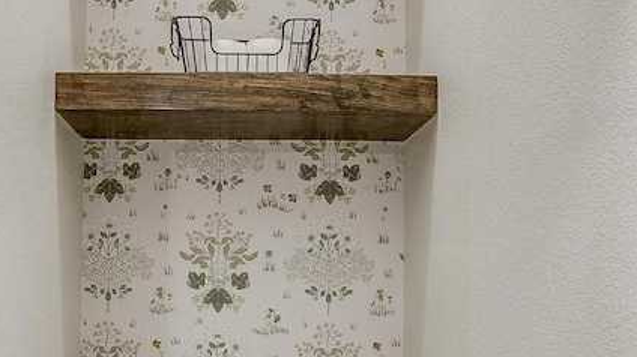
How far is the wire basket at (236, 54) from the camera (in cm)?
156.3
